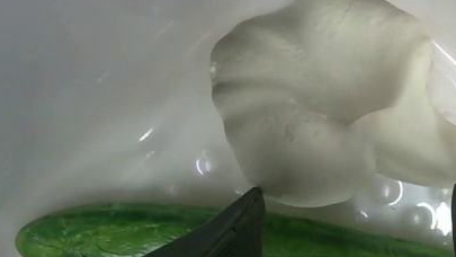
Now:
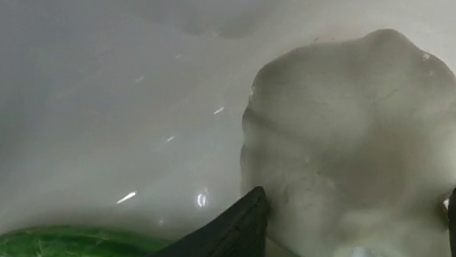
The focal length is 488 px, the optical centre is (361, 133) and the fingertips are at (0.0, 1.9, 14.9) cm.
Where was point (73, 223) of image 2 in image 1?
[93, 201]
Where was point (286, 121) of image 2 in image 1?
[259, 74]
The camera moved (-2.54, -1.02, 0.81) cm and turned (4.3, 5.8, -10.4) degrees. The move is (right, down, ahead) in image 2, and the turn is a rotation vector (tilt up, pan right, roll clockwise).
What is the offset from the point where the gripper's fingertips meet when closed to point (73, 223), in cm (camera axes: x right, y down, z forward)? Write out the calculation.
Same point in image 1: (93, 201)
Lens distortion: small
Without the rotation = (93, 201) rotated by (-4.3, -5.8, 10.4) degrees = (10, 186)
Shift in x = 10 - 73 = -63 px
Pixels from centre = 10 - 361 = -351 px
Depth = (focal length * move right - pixels from centre * move ahead) / shift = (488 * (-2.54) - (-351) * 0.81) / (-63) = (-1239.52 - (-284.31)) / (-63) = -955.21 / (-63) = 15.2 cm
Right of the camera ≈ -9.1 cm
Down from the camera ≈ 2.9 cm
From the fingertips = (right, down, depth) - fingertips = (-9.1, 2.9, 15.2) - (0.0, 1.9, 14.9) = (-9.1, 1.0, 0.3) cm
Between the fingers? no
